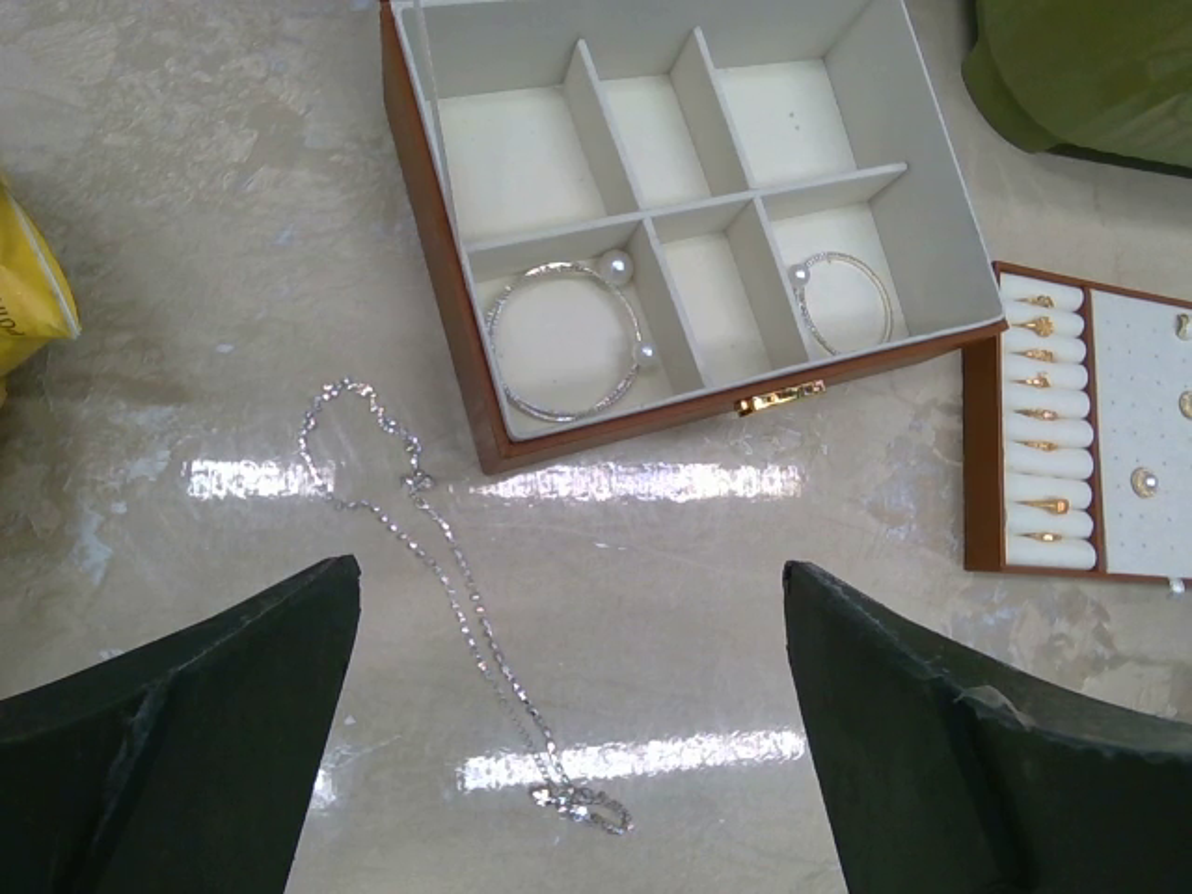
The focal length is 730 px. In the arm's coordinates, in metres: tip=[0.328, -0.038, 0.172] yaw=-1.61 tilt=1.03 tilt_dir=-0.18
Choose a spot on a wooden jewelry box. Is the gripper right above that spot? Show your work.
Wooden jewelry box: pixel (1077, 399)
Spot straight below the gripper: (491, 575)
Error right in the image ≈ 0.289 m
Error up in the image ≈ 0.089 m
Image right, in the arm's axes = (cos(yaw), sin(yaw)) = (cos(-1.61), sin(-1.61)) = (-0.039, -0.999)
Image up, in the arm's axes = (-sin(yaw), cos(yaw)) = (0.999, -0.039)
Move = error right · image right + error up · image up = 0.289 · (-0.039, -0.999) + 0.089 · (0.999, -0.039) = (0.078, -0.292) m
Target = tip + move = (0.328, -0.038) + (0.078, -0.292) = (0.406, -0.330) m
Length of the move = √(0.078² + (-0.292)²) = 0.302 m
Lined up (within 0.02 m)? 0.302 ≥ 0.02, so no
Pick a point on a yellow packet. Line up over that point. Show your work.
Yellow packet: pixel (40, 311)
Spot straight below the gripper: (491, 575)
Error right in the image ≈ -0.139 m
Error up in the image ≈ 0.073 m
Image right, in the arm's axes = (cos(yaw), sin(yaw)) = (cos(-1.61), sin(-1.61)) = (-0.039, -0.999)
Image up, in the arm's axes = (-sin(yaw), cos(yaw)) = (0.999, -0.039)
Move = error right · image right + error up · image up = -0.139 · (-0.039, -0.999) + 0.073 · (0.999, -0.039) = (0.078, 0.136) m
Target = tip + move = (0.328, -0.038) + (0.078, 0.136) = (0.406, 0.098) m
Length of the move = √(0.078² + 0.136²) = 0.157 m
Lined up already (within 0.02 m)? 0.157 ≥ 0.02, so no
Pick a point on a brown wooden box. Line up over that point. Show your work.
Brown wooden box: pixel (896, 177)
Spot straight below the gripper: (491, 575)
Error right in the image ≈ 0.181 m
Error up in the image ≈ 0.187 m
Image right, in the arm's axes = (cos(yaw), sin(yaw)) = (cos(-1.61), sin(-1.61)) = (-0.039, -0.999)
Image up, in the arm's axes = (-sin(yaw), cos(yaw)) = (0.999, -0.039)
Move = error right · image right + error up · image up = 0.181 · (-0.039, -0.999) + 0.187 · (0.999, -0.039) = (0.180, -0.188) m
Target = tip + move = (0.328, -0.038) + (0.180, -0.188) = (0.508, -0.226) m
Length of the move = √(0.180² + (-0.188)²) = 0.260 m
Lined up already (within 0.02 m)? 0.260 ≥ 0.02, so no
